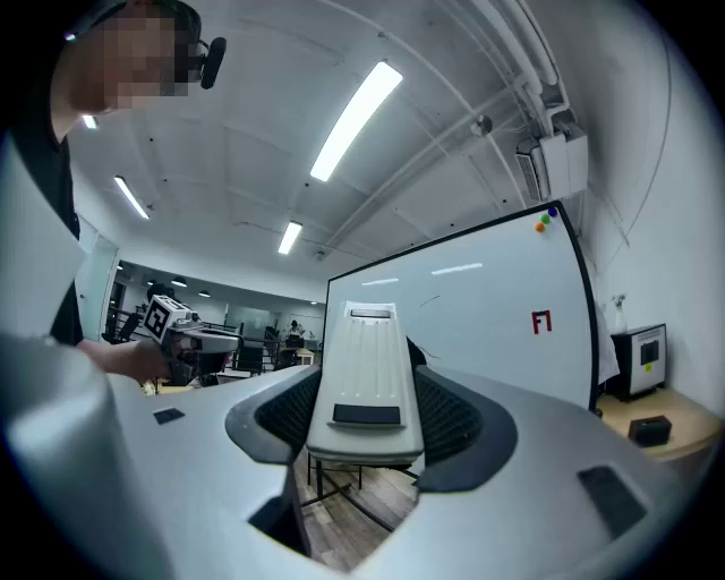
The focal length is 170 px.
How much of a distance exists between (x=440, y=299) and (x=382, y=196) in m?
2.621

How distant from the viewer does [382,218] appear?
3265 mm

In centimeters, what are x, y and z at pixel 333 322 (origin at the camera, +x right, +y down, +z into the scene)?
(-19.1, 22.5, 101.1)

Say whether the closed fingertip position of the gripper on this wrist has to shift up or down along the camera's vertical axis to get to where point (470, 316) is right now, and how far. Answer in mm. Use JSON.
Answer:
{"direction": "down", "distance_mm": 44}

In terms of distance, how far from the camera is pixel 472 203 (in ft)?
8.218

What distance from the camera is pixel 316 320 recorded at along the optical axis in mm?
5539

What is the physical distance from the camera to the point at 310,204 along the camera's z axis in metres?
3.126

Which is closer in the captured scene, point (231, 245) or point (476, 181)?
point (476, 181)

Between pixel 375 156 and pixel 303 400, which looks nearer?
pixel 303 400

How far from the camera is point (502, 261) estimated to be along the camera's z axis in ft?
1.422

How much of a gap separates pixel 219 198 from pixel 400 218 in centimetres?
387.7

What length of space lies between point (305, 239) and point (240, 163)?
2187 mm

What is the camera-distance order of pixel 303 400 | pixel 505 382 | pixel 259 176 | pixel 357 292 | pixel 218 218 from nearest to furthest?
pixel 303 400 → pixel 505 382 → pixel 357 292 → pixel 259 176 → pixel 218 218

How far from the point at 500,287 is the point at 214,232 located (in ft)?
17.481

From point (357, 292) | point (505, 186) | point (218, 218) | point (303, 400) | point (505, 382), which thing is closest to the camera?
point (303, 400)

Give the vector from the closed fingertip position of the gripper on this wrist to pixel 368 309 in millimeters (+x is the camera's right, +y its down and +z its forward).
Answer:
(9, -35, 16)

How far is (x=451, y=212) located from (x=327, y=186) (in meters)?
2.269

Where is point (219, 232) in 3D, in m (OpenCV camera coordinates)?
(-3.708, -1.328, 3.472)

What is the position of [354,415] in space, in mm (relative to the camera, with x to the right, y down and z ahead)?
(-5, 63, 71)

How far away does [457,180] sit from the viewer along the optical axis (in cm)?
216.6

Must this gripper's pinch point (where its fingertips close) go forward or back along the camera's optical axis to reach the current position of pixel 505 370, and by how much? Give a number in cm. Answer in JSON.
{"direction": "forward", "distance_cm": 25.3}

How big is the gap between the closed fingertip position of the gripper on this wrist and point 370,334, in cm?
2.4

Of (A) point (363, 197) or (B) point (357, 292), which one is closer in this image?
(B) point (357, 292)

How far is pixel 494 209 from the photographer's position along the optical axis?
2.486 meters

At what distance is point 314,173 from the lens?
5.037 feet

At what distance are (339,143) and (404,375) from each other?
1.712 meters

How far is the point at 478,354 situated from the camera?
16.87 inches
